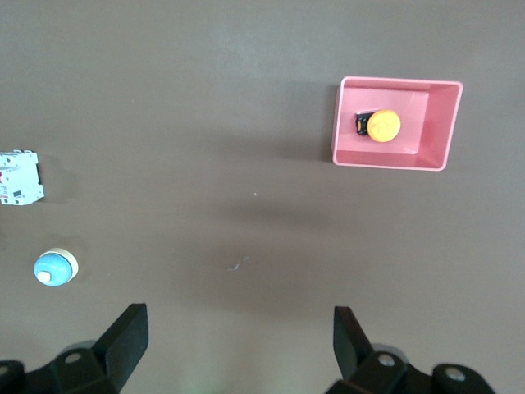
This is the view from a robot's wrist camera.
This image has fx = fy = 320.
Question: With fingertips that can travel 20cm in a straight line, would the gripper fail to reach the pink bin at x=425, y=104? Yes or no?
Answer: Yes.

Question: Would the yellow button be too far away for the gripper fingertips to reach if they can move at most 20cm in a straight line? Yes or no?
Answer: Yes.

